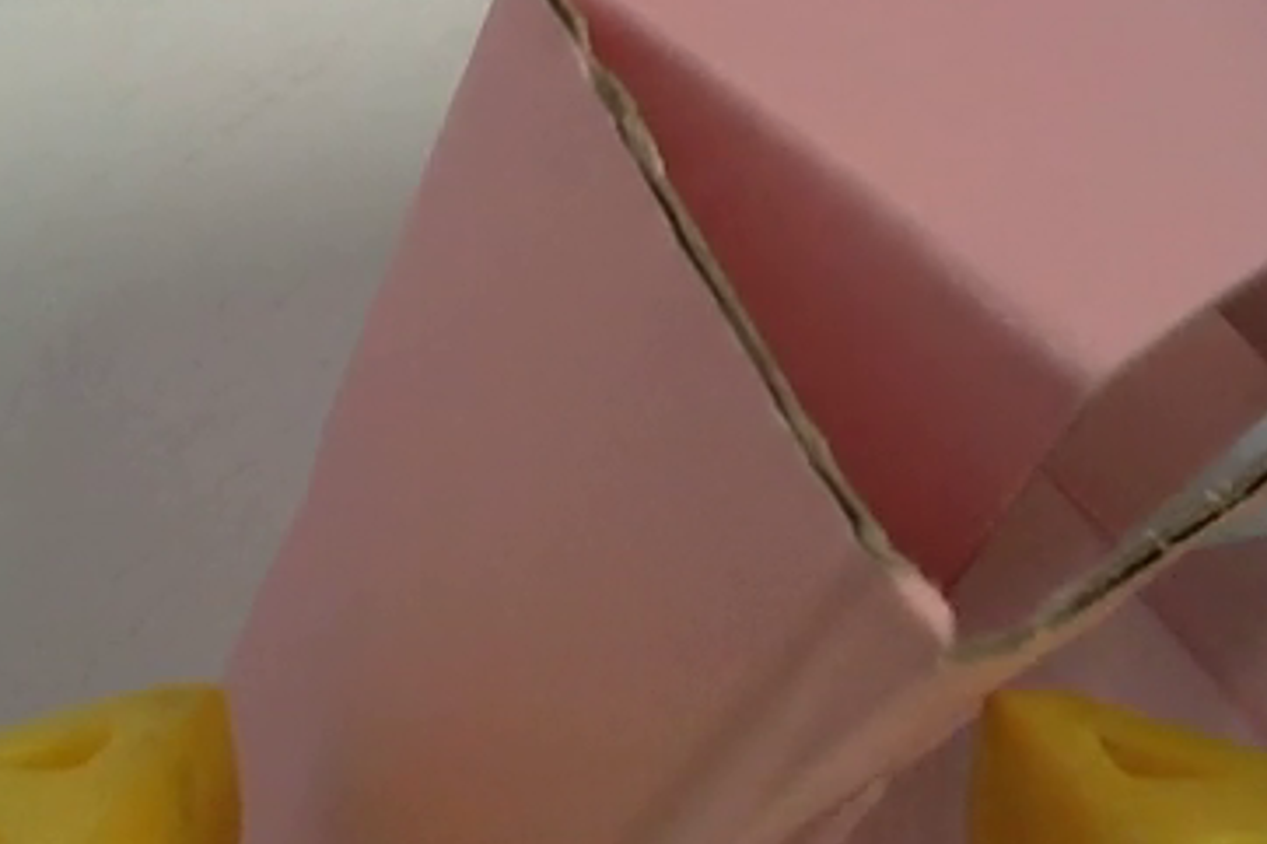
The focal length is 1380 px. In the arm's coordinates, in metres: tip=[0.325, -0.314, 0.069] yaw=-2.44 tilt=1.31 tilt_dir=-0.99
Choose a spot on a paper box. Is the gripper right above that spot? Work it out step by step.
Paper box: at (939, 103)
Spot straight below the gripper: (605, 750)
Offset right in the image ≈ 0.004 m
Offset up in the image ≈ 0.024 m
Image right, in the arm's axes = (cos(yaw), sin(yaw)) = (cos(-2.44), sin(-2.44)) = (-0.764, -0.645)
Image up, in the arm's axes = (-sin(yaw), cos(yaw)) = (0.645, -0.764)
Move = offset right × image right + offset up × image up = 0.004 × (-0.764, -0.645) + 0.024 × (0.645, -0.764) = (0.012, -0.021) m
Goal = tip + move = (0.325, -0.314) + (0.012, -0.021) = (0.337, -0.335) m
Distance to move = √(0.012² + (-0.021)²) = 0.024 m
Lined up (within 0.02 m)? 0.024 ≥ 0.02, so no
